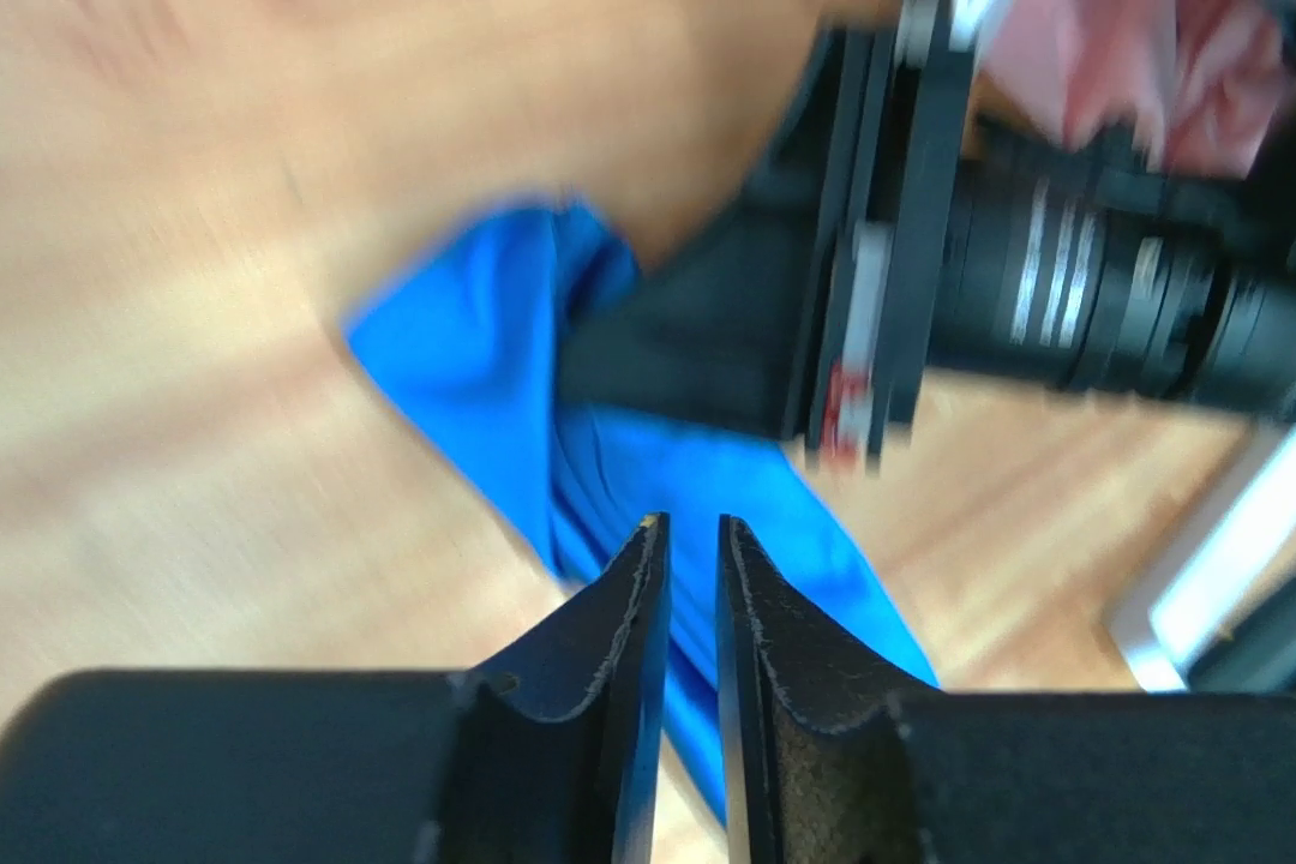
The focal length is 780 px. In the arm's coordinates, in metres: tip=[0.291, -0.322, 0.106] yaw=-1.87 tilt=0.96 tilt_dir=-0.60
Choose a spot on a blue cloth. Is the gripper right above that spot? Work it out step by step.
Blue cloth: at (576, 469)
Going straight down, the gripper lands at: (573, 505)
Gap right in the picture ~ 0.001 m
Gap up in the picture ~ 0.011 m
Picture right, in the arm's axes = (cos(yaw), sin(yaw)) = (cos(-1.87), sin(-1.87)) = (-0.295, -0.956)
Picture up, in the arm's axes = (-sin(yaw), cos(yaw)) = (0.956, -0.295)
Move = gap right * picture right + gap up * picture up = 0.001 * (-0.295, -0.956) + 0.011 * (0.956, -0.295) = (0.010, -0.004) m
Goal = tip + move = (0.291, -0.322) + (0.010, -0.004) = (0.301, -0.326) m
Length of the move = sqrt(0.010**2 + (-0.004)**2) = 0.011 m
Lined up (within 0.02 m)? 0.011 < 0.02, so yes
